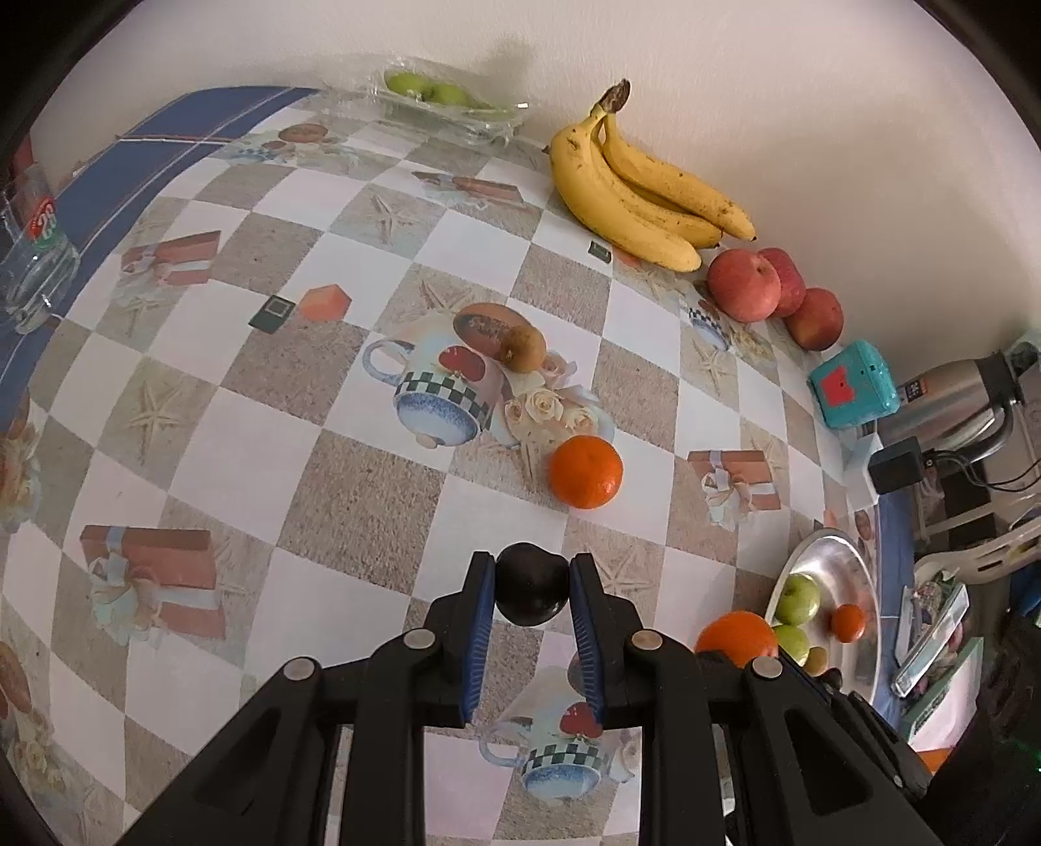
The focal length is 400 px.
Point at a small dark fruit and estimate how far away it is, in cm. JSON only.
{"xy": [531, 584], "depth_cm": 11.5}
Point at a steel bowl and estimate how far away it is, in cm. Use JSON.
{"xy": [827, 554], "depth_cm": 26.0}
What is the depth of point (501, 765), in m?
0.15
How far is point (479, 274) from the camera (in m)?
0.24
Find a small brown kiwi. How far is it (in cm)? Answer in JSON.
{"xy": [518, 349], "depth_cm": 20.6}
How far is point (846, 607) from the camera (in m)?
0.25
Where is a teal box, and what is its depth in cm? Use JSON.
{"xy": [856, 384], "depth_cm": 30.6}
